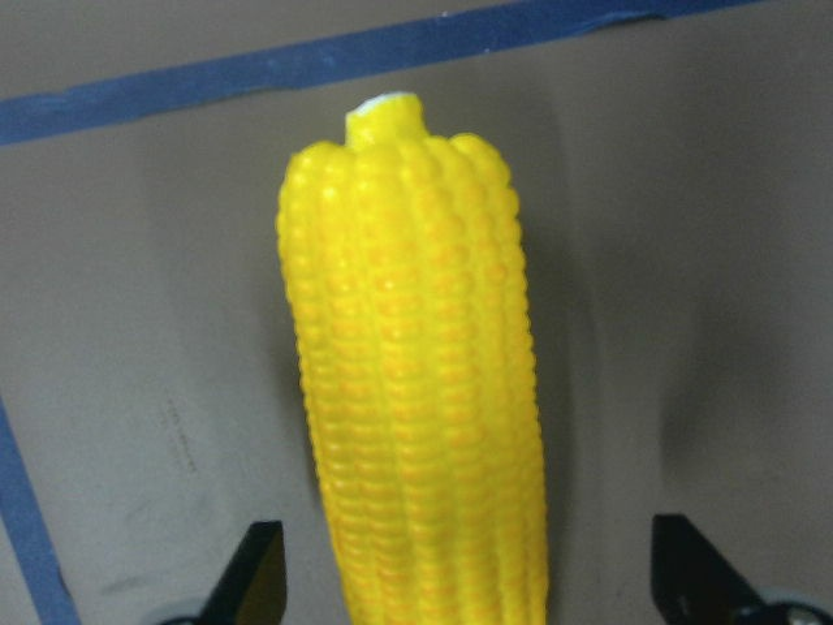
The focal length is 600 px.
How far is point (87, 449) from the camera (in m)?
0.15
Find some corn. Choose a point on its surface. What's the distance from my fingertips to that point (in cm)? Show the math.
Where the fingertips would meet: at (464, 532), depth ≈ 16.0 cm
Corn: at (400, 253), depth ≈ 10.9 cm
Forward = object depth − fingertip depth = 10.9 − 16.0 = -5.1 cm
Right of the fingertips ≈ -1.5 cm
Down from the fingertips ≈ -6.9 cm
Distance = √(forward² + right² + down²) = √((-5.1)² + (-1.5)² + (-6.9)²) = 8.7 cm
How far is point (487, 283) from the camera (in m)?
0.11
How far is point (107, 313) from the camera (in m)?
0.15
